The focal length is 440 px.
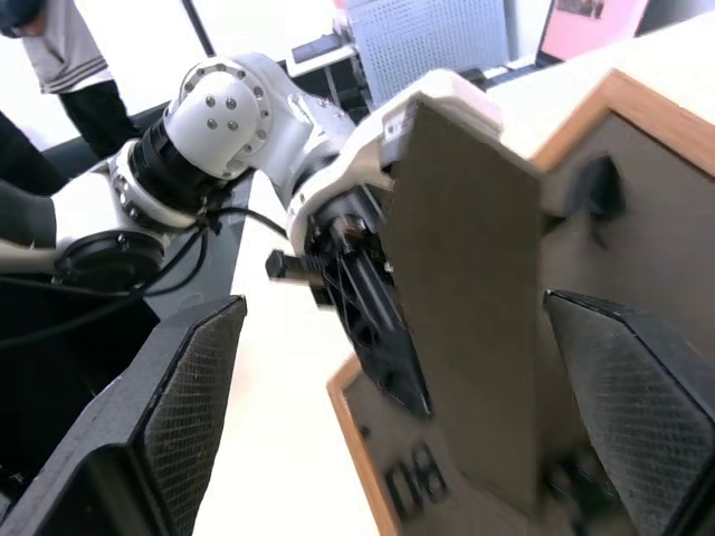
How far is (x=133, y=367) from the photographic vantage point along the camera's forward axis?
6.9cm

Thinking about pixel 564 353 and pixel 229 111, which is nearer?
pixel 564 353

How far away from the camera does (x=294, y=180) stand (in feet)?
0.808

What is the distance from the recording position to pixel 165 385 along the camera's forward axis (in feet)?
0.211

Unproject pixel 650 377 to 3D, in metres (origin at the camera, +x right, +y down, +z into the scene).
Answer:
(0.046, 0.017, 0.067)

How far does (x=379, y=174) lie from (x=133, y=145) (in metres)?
0.169

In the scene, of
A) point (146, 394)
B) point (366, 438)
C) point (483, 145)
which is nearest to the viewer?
point (146, 394)

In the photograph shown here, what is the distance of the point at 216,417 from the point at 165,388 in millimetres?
19

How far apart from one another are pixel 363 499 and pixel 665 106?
251mm

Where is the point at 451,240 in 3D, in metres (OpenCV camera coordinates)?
(0.024, -0.007, 0.106)

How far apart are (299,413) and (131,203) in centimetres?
18.9

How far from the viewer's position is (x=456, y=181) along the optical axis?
9.7cm

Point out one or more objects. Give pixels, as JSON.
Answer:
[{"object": "dark grey fold-out stand", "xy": [469, 303]}]

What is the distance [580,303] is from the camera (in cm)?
9.2

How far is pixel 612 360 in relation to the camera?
76 millimetres

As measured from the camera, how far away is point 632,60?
1.961ft

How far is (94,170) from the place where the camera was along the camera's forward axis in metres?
0.287
